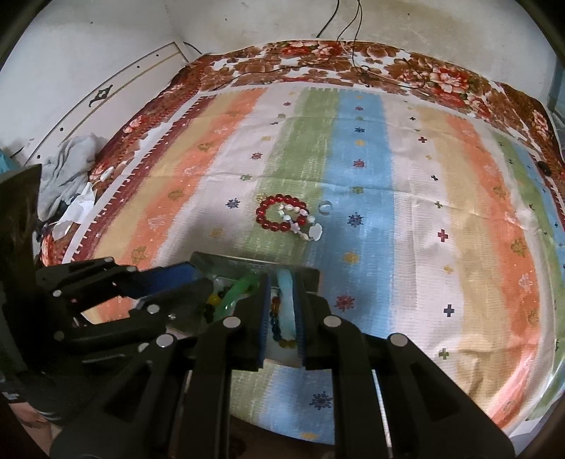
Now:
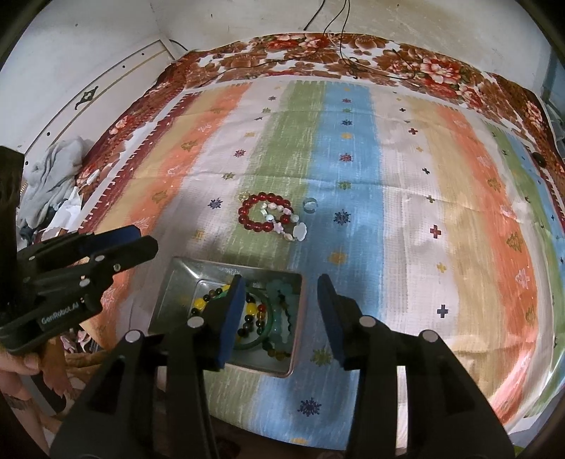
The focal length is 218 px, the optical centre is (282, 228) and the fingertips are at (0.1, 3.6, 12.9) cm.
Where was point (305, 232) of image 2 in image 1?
[320, 232]
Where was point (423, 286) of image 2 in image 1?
[431, 287]
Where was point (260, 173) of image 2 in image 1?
[276, 176]
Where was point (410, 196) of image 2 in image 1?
[419, 201]
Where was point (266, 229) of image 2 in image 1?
[283, 229]
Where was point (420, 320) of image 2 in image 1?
[428, 318]
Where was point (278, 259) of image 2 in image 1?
[294, 258]
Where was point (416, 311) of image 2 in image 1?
[424, 310]
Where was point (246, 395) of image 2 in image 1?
[259, 389]
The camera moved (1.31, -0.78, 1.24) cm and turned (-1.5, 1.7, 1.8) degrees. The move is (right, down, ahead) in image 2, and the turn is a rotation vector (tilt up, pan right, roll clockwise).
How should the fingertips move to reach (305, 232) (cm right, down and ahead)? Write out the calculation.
In image 1: (320, 232)
Lens distortion: small
With the camera's turn undone = (320, 232) rotated by (1.5, -1.7, -1.8) degrees = (313, 225)
Parallax in x = 313 - 305 = 8 px, too small to triangulate
Estimated depth ≈ 27.7 cm
Right of the camera = (x - centre x) × depth / focal length = (305 - 282) × 27.7 / 218 = 2.9 cm
Down from the camera = (y - centre y) × depth / focal length = (232 - 228) × 27.7 / 218 = 0.5 cm
From the fingertips = (right, down, depth) - fingertips = (2.9, 0.5, 27.7) - (0.1, 3.6, 12.9) = (2.8, -3.1, 14.8) cm
Would closing now pinch that exact spot? no
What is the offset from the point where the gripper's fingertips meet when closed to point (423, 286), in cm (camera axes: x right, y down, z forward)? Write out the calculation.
In image 1: (431, 287)
Lens distortion: significant, but it mostly cancels in the depth
With the camera's turn undone = (431, 287) rotated by (1.5, -1.7, -1.8) degrees = (422, 275)
Parallax in y = 275 - 286 = -11 px
Pixels from centre = 275 - 228 = 47 px
Depth = (focal length × move down - pixels from centre × move ahead) / parallax = (218 × (-0.78) - 47 × 1.24) / (-11) = (-170.04 - 58.28) / (-11) = -228.32 / (-11) = 20.8 cm
Right of the camera ≈ 16.5 cm
Down from the camera ≈ 6.8 cm
From the fingertips = (right, down, depth) - fingertips = (16.5, 6.8, 20.8) - (0.1, 3.6, 12.9) = (16.4, 3.2, 7.9) cm
Would closing now pinch that exact spot? no
